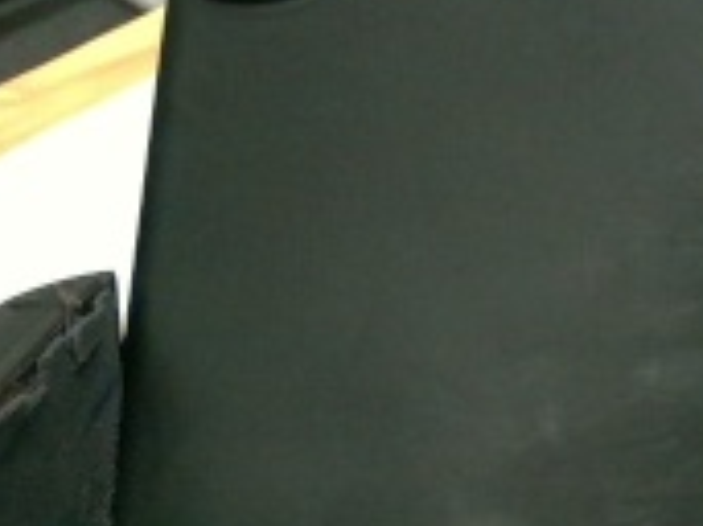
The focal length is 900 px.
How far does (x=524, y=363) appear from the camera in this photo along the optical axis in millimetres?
85

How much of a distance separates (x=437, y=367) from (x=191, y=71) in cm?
4.7

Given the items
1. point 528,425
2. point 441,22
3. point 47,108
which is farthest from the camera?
point 47,108

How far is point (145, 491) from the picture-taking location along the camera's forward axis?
0.08 metres

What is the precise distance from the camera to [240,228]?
9.5 cm

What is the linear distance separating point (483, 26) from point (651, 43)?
19mm

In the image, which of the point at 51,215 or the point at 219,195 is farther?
the point at 51,215

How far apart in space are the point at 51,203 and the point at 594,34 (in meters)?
0.32

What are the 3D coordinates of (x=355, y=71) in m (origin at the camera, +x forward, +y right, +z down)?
(0.103, 0.001, -0.022)

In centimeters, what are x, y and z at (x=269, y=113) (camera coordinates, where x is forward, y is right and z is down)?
(10.1, -0.9, -1.7)

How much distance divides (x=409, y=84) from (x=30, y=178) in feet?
1.09

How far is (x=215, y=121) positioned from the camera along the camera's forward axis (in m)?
0.10

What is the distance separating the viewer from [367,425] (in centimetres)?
8.3

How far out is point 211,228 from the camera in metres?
0.10

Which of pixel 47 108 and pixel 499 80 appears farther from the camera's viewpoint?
pixel 47 108

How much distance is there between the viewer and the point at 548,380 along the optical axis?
83 millimetres

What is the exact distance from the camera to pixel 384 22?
0.11m

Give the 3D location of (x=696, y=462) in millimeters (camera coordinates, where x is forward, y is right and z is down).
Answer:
(79, 31, 18)

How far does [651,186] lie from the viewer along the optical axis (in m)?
0.09

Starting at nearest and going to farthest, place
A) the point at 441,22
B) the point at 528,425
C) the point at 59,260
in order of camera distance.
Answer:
the point at 528,425 → the point at 441,22 → the point at 59,260

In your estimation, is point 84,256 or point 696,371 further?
point 84,256

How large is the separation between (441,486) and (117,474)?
0.101 ft

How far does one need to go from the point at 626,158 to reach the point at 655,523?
0.04 meters
